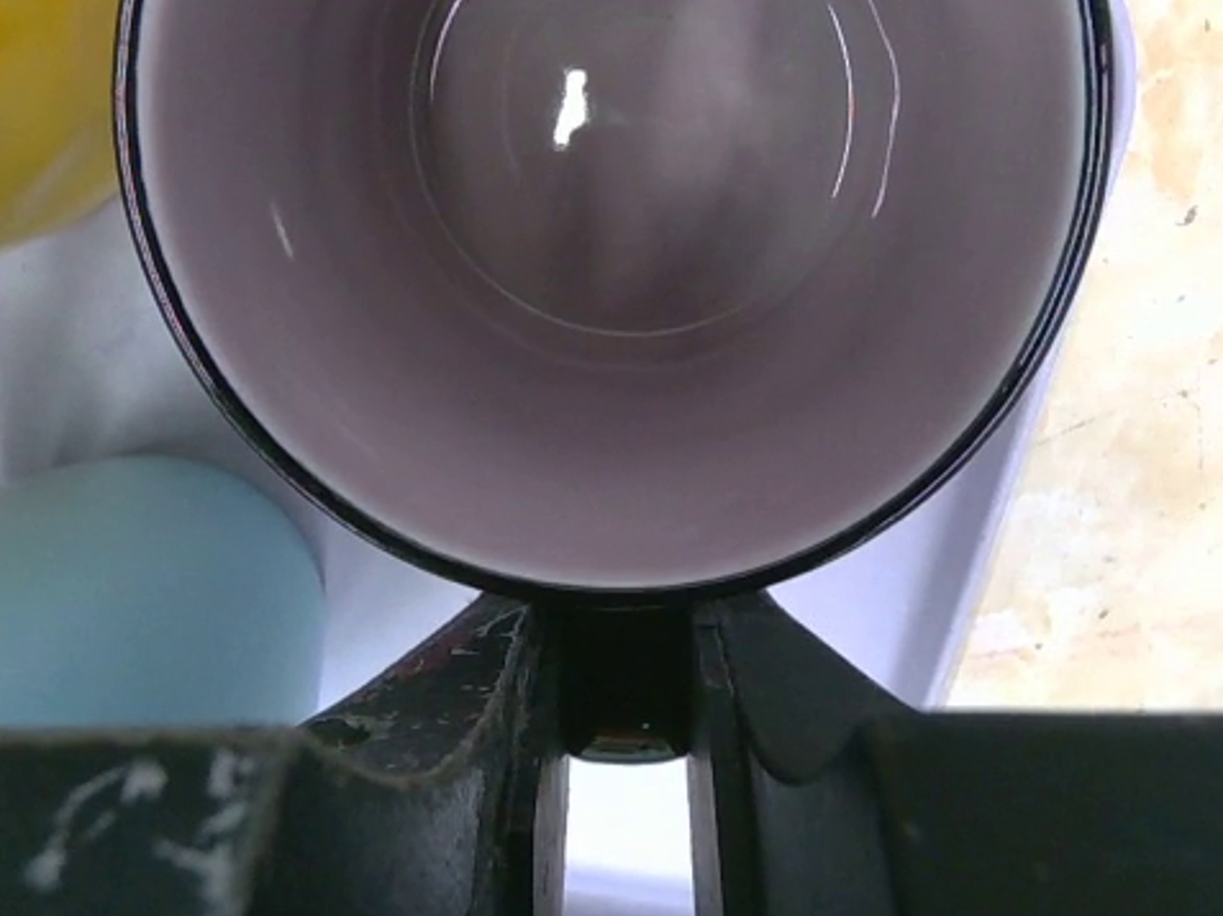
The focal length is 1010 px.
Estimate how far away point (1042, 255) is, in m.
0.094
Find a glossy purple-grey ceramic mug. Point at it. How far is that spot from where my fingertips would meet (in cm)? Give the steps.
Where the fingertips would meet: pixel (638, 543), depth ≈ 14.9 cm
Glossy purple-grey ceramic mug: pixel (616, 155), depth ≈ 14.1 cm
Forward = object depth − fingertip depth = 14.1 − 14.9 = -0.8 cm
Right of the fingertips ≈ -0.3 cm
Down from the fingertips ≈ -5.5 cm
Straight-line distance = √(forward² + right² + down²) = √((-0.8)² + (-0.3)² + (-5.5)²) = 5.6 cm
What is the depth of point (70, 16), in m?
0.125
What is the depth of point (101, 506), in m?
0.156
